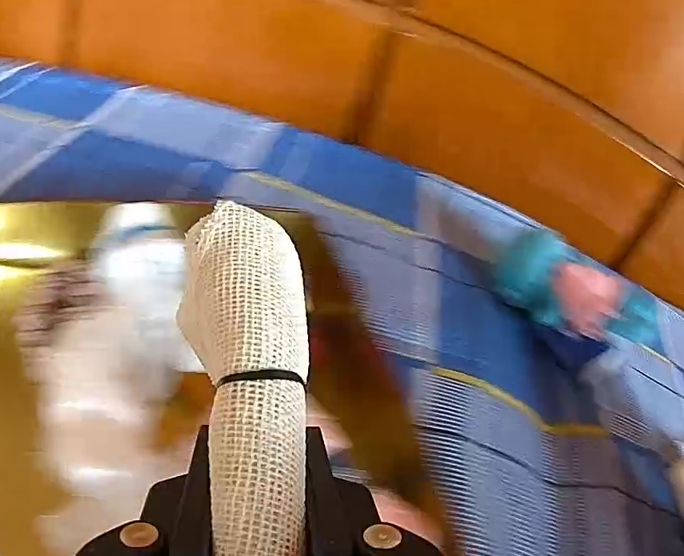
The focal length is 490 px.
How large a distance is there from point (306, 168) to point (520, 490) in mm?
330

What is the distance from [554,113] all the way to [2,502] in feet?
1.900

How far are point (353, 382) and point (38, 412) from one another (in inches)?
6.58

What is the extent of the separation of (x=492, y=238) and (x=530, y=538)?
0.976 ft

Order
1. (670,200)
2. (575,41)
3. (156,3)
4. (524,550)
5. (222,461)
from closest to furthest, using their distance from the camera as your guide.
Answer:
(222,461), (524,550), (575,41), (156,3), (670,200)

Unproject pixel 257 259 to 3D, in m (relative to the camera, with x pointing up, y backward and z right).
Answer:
(0.004, -0.112, -0.019)

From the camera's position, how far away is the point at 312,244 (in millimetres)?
312

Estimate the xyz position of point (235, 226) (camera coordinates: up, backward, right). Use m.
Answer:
(0.013, -0.117, -0.025)

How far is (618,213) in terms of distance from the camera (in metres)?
0.539

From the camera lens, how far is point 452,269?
0.405 m

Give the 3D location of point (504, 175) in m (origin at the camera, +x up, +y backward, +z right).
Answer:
(0.119, -0.543, 0.192)

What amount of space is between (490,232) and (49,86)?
1.667ft

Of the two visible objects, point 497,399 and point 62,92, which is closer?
point 497,399

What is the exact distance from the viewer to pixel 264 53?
0.500 meters

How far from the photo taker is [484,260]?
0.437 meters

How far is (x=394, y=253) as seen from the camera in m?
0.396

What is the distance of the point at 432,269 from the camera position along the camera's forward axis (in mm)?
396

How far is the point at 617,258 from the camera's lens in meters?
0.577

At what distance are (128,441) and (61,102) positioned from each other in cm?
42.0

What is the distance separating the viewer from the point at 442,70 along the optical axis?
19.09 inches

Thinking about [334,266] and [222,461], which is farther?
[334,266]

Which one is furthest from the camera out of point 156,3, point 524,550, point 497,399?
point 156,3

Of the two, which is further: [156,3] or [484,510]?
[156,3]
